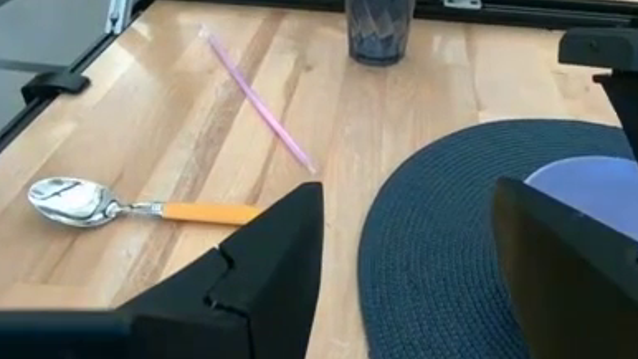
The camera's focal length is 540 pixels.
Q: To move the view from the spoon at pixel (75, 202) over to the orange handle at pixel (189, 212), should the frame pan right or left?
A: right
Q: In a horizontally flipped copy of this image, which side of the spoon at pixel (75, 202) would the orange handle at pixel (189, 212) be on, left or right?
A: left
